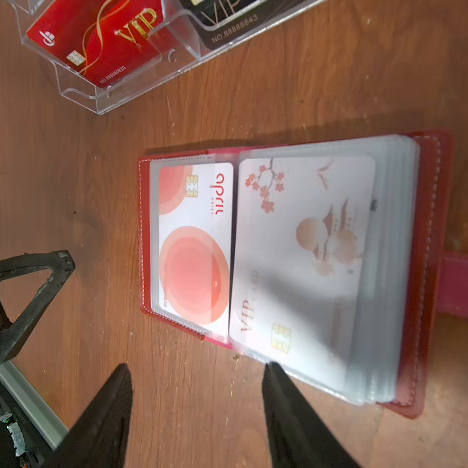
Along the gripper's forward direction, how far do the fingertips have left to the red VIP card near (91,33)? Give it in cm.
Answer:
12.4 cm
How far left or right, up or down, and forward or back must the fingertips move to reach the red cover near (434,140)? Give it in cm.
Answer:
8.7 cm right, 7.1 cm up, 3.5 cm forward
teleop check: sideways distance from claw to the red VIP card near (91,33)? Give it in cm.
Answer:
5.9 cm left
Find the gripper-frame vertical offset from the pointing axis to the red VIP card near (91,33). Give it in cm.
Answer:
11.4 cm up
